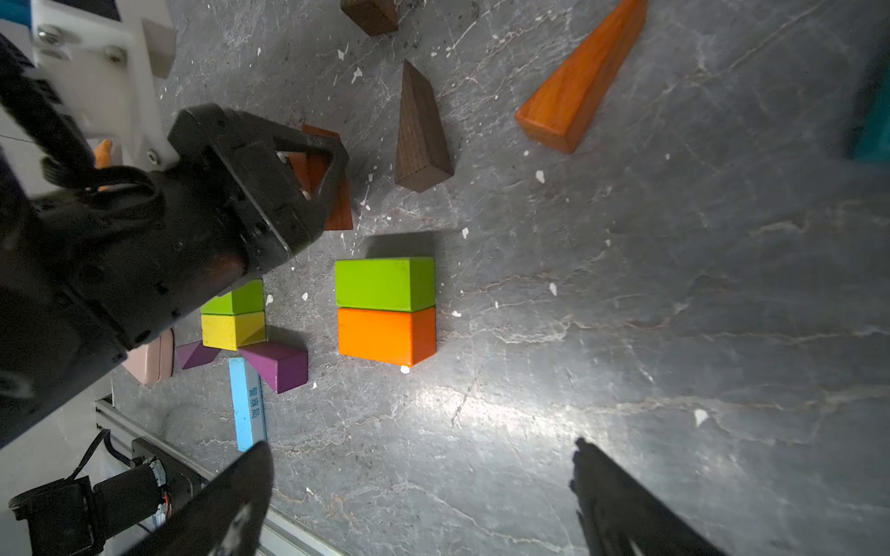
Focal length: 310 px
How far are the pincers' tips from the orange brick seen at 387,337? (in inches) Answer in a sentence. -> Measured at the fingertips, my distance to the orange brick seen at 387,337 is 3.8 inches.
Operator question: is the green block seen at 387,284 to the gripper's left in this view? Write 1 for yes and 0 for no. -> 1
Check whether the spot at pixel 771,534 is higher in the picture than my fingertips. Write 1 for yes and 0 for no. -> 0.
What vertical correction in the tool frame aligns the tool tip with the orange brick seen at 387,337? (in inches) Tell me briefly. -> The gripper should go 1.0 inches down.
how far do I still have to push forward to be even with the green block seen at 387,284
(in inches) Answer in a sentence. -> Looking down the gripper's axis, the fingertips are behind the green block seen at 387,284 by 4.0 inches.
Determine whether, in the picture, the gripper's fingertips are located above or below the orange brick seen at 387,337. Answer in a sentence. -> In the picture, the gripper's fingertips are below the orange brick seen at 387,337.
